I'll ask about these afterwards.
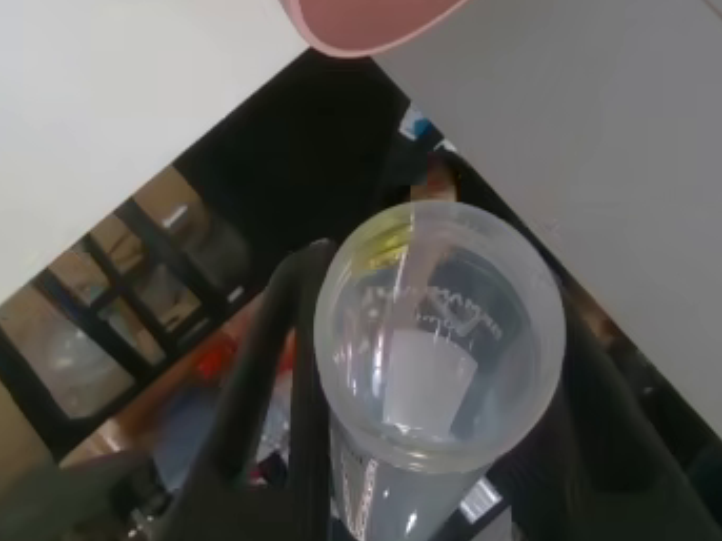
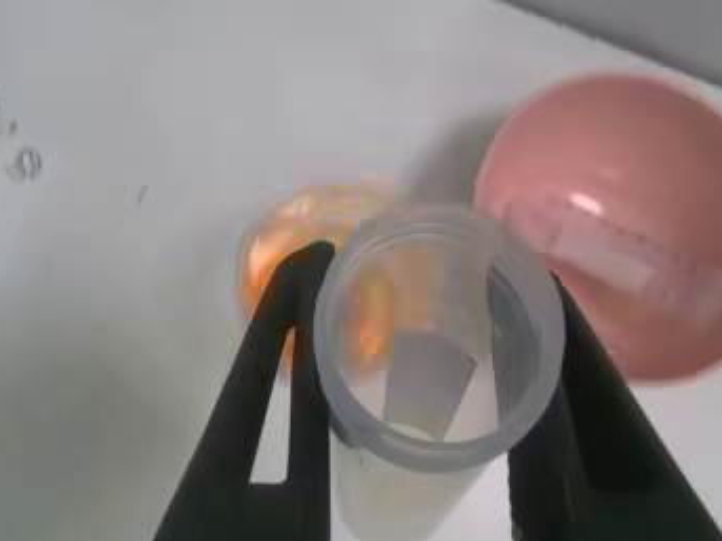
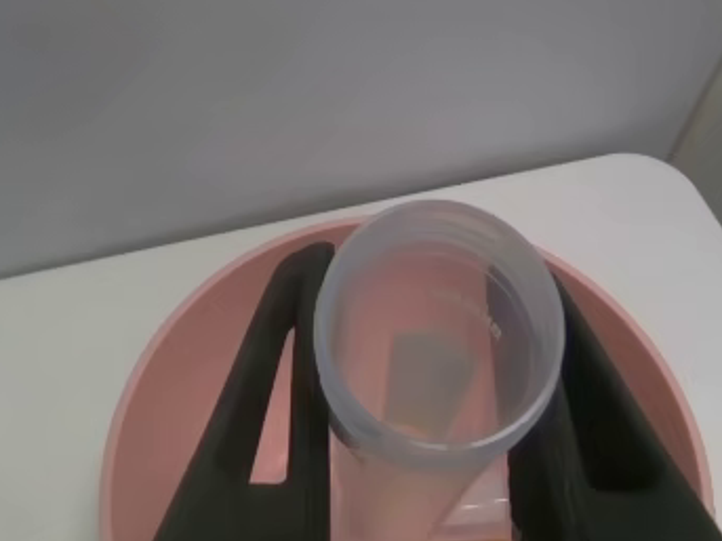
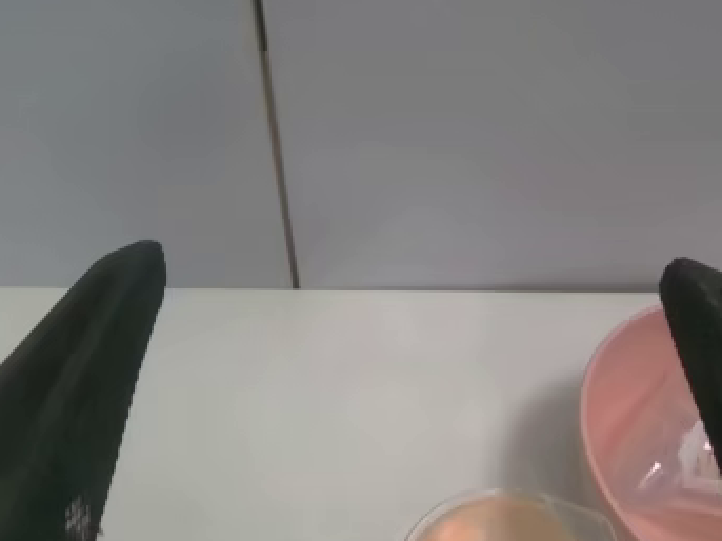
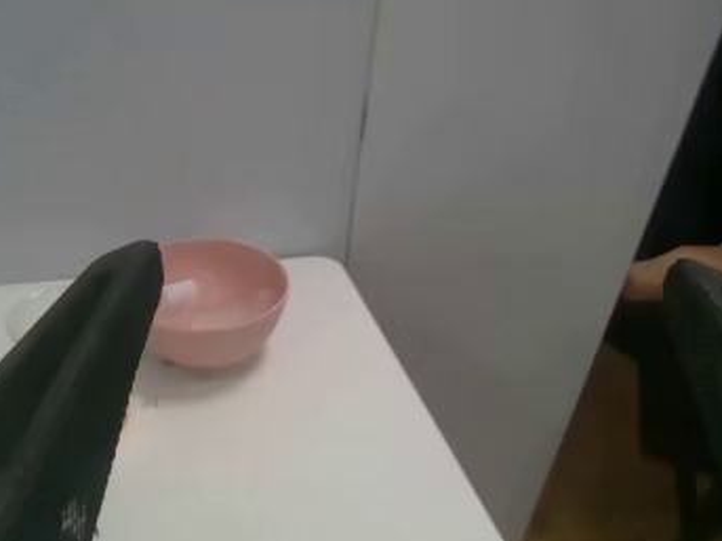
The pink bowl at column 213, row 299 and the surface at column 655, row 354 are 72cm apart.
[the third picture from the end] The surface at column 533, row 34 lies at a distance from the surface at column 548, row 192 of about 8cm.
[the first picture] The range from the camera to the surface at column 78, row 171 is 32cm.
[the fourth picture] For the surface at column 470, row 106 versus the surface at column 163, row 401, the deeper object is the surface at column 163, row 401.
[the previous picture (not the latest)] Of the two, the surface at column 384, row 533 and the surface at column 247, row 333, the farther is the surface at column 247, row 333.
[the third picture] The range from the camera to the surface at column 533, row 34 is 26cm.
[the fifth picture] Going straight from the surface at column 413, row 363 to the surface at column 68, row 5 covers 60cm.
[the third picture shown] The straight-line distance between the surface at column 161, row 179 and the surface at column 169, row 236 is 4cm.
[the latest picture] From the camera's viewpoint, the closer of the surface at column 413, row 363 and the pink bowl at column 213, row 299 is the pink bowl at column 213, row 299.
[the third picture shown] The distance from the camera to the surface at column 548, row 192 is 31cm.
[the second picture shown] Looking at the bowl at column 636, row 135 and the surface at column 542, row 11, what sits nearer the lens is the bowl at column 636, row 135.
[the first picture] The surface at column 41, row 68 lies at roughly 25cm from the camera.
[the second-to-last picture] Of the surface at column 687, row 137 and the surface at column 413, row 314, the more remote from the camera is the surface at column 413, row 314.
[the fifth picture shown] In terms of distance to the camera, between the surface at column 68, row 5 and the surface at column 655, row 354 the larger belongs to the surface at column 655, row 354.
